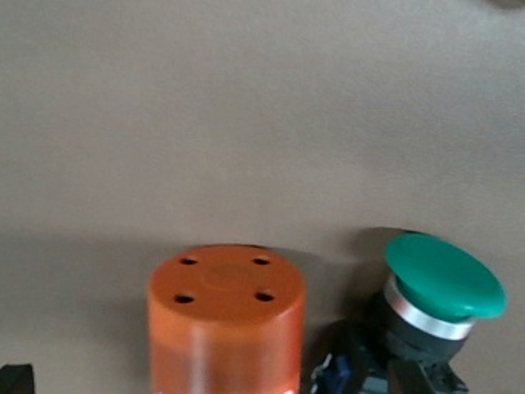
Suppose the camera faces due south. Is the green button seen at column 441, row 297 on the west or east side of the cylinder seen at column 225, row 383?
west

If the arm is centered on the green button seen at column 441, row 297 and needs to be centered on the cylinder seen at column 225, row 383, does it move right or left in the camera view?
left

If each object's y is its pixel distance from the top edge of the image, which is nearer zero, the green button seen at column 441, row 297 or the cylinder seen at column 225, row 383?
the green button

